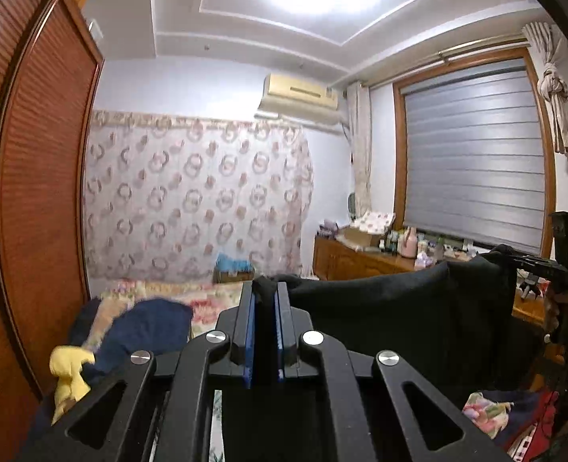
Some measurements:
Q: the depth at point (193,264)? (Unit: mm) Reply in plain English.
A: The depth of point (193,264) is 2239 mm.
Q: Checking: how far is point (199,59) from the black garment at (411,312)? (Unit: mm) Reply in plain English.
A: The Euclidean distance from point (199,59) to the black garment at (411,312) measures 2711 mm.
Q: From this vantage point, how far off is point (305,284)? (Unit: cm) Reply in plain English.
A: Measured from the camera, point (305,284) is 15.6 cm away.
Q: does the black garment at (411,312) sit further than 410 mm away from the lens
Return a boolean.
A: false
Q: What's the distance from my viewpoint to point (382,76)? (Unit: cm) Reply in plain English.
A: Point (382,76) sits 207.3 cm from the camera.
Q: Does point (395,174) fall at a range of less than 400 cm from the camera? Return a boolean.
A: true
